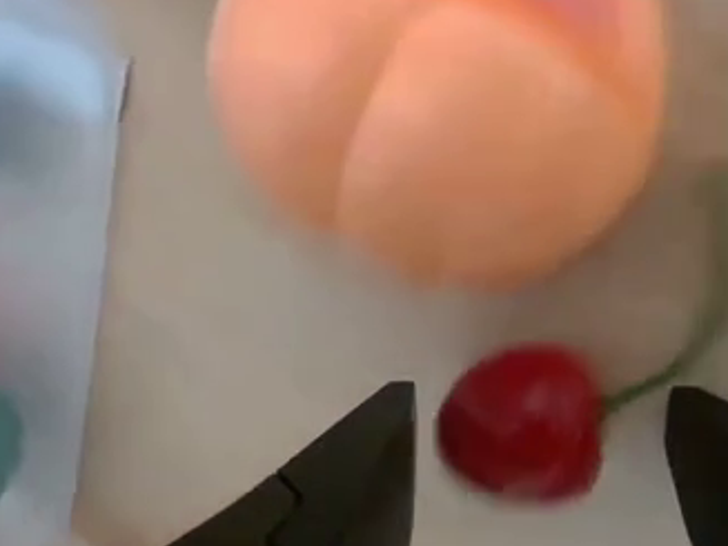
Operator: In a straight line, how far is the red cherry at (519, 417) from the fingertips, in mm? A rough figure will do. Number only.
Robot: 3
